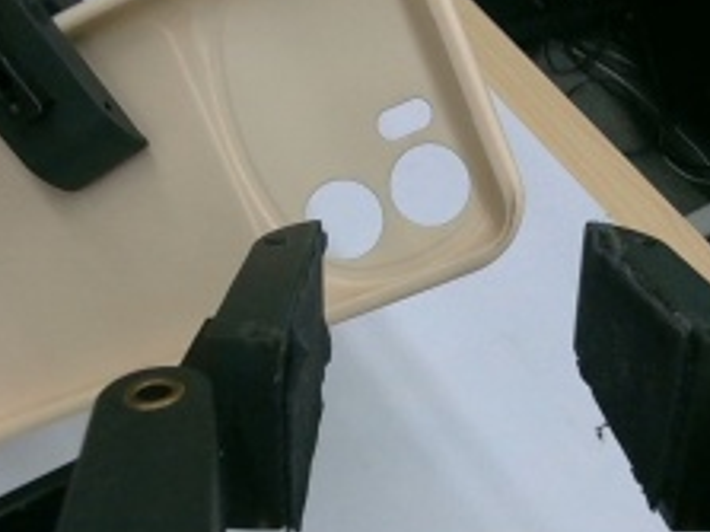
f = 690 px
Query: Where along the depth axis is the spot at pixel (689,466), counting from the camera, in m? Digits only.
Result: 0.074
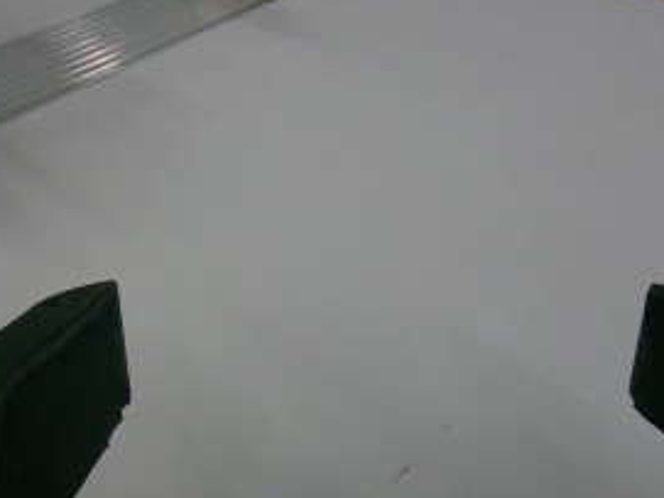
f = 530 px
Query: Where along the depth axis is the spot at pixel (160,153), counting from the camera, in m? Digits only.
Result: 0.261
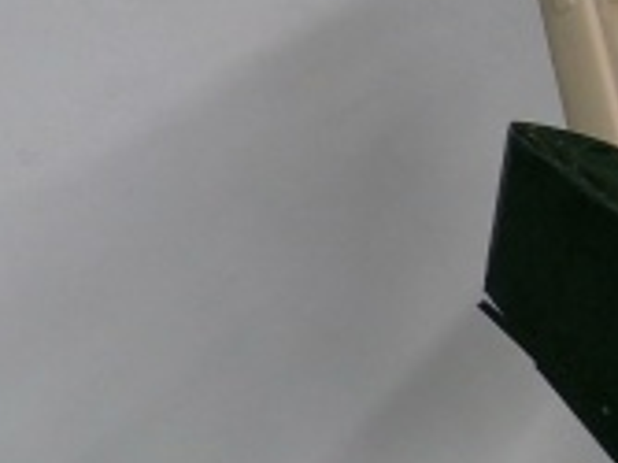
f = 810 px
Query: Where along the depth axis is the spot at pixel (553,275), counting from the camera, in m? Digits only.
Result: 0.098
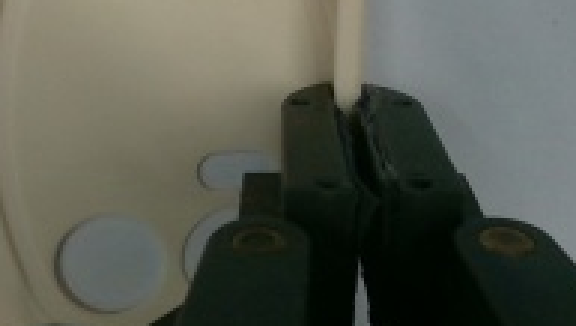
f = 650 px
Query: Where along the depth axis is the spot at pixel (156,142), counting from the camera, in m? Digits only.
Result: 0.090
